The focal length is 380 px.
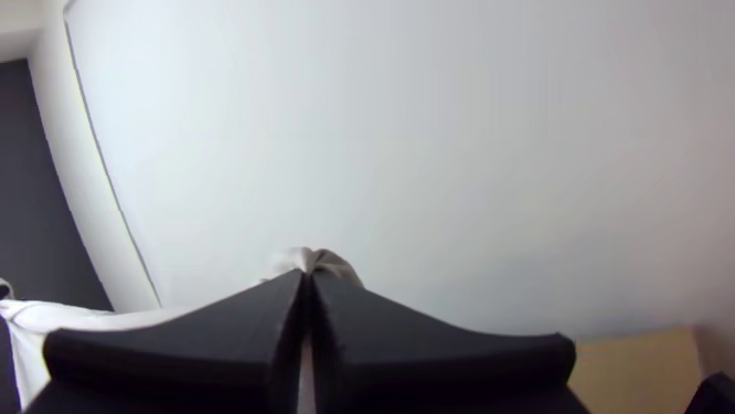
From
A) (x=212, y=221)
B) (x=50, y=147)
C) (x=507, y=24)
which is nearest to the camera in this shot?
(x=507, y=24)

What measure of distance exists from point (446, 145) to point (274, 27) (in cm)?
39.9

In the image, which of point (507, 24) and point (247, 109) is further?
point (247, 109)

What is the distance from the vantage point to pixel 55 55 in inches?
40.53

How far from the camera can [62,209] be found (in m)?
1.37

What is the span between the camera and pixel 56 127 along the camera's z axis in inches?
47.20

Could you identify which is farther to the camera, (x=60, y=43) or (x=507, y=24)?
(x=60, y=43)

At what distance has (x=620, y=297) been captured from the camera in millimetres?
608

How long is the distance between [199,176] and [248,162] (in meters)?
0.18

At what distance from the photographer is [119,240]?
1.22 metres

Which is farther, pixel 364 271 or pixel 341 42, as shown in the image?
pixel 364 271

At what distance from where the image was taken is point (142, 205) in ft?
3.48

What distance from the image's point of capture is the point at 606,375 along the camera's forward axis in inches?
20.22

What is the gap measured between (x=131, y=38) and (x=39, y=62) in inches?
34.01

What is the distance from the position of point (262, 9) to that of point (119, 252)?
3.744 feet

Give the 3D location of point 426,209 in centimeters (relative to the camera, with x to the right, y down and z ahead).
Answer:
(11.0, 0.5, 70.1)

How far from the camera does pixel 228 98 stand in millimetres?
773

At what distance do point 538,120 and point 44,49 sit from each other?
1.77 m

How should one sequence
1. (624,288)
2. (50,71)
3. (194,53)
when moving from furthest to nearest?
1. (50,71)
2. (194,53)
3. (624,288)

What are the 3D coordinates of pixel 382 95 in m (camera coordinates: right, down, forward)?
(0.029, -0.194, 0.646)

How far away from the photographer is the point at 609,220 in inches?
22.59

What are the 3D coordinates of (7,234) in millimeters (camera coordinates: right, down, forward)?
(-1571, 164, 1109)

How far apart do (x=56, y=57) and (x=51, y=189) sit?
658mm
